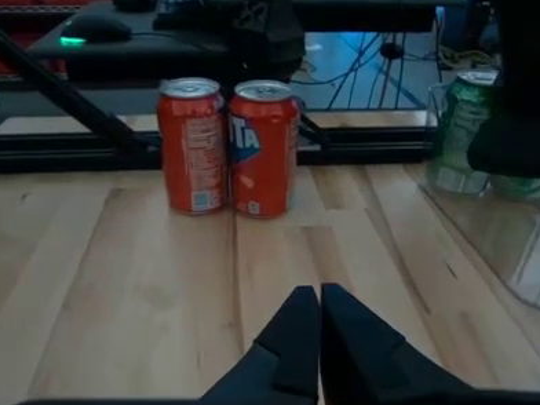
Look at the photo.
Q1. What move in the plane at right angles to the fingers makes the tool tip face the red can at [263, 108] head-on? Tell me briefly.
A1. 0.010 meters left and 0.015 meters up.

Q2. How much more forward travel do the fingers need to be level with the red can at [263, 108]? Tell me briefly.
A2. Around 0.305 meters to go.

